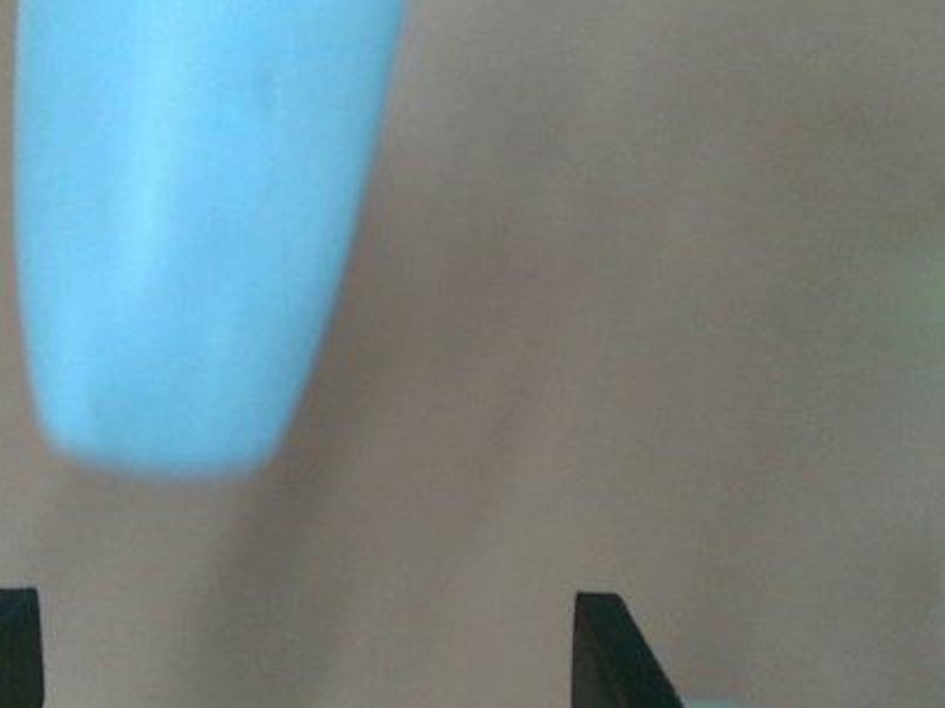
Prompt: In the eye-in-hand camera, how far vertically is the light blue cup near [208, 38] from the gripper's approach line?
a: down by 106 mm
b: up by 106 mm
Response: b: up by 106 mm

Prompt: Compute the lateral displacement of the light blue cup near [208, 38] from the center of the fingertips.
Response: Left by 14 mm.

Prompt: Camera distance of the light blue cup near [208, 38]?
a: 141 mm
b: 66 mm
Response: a: 141 mm

